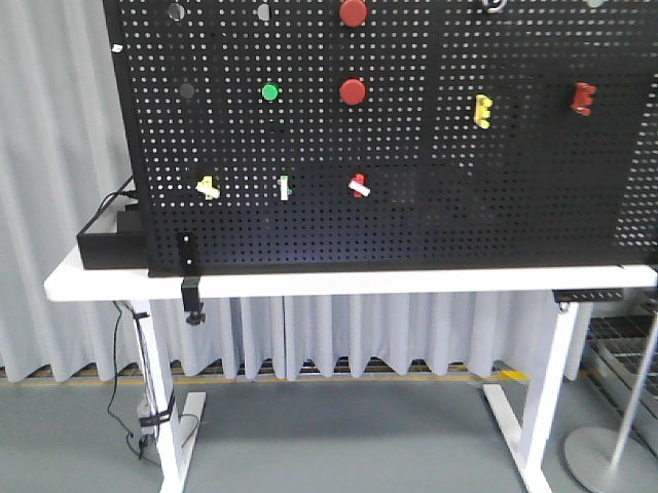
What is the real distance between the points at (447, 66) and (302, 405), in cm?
134.1
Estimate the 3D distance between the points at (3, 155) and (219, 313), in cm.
84.0
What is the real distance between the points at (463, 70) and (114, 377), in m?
1.672
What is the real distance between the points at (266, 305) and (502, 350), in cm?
92.4
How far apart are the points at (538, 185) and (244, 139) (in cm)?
51.8
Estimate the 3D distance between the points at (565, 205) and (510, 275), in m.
0.159
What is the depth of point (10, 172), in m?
1.550
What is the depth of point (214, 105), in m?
0.800
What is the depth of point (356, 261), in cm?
94.3
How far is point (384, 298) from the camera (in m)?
1.821
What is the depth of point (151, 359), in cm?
131.7
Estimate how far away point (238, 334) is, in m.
1.856
